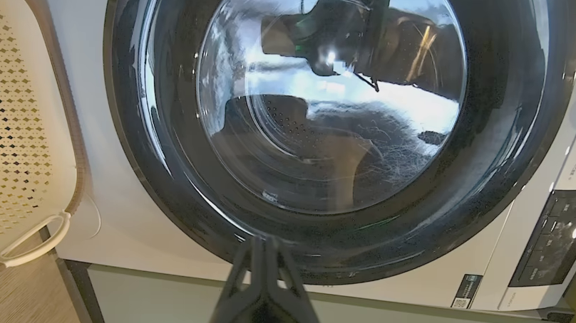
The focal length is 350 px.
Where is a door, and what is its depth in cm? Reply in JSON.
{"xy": [344, 248], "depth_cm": 44.8}
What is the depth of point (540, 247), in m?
0.42
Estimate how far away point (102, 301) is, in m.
0.65
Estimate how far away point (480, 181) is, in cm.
38.4
